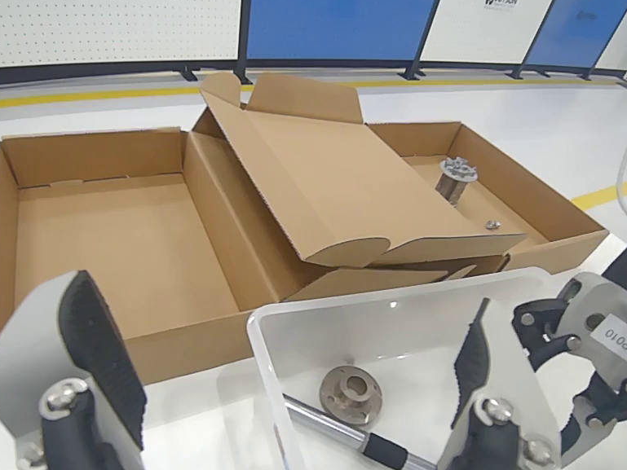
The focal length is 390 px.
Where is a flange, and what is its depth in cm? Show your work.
Position in the image: (354, 390)
Opposite edges: (322, 380), (380, 409)
Apparent size = √((380 - 322)² + (409 - 380)²) = 65 px
True size ≈ 5.7 cm
Distance from the camera = focal length · true size / apparent size = 390 · 5.7 / 65 = 34.2 cm
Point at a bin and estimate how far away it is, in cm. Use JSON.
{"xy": [275, 331], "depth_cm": 30.5}
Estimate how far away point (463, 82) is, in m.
2.95
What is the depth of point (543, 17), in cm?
272.8
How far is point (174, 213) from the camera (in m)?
0.51
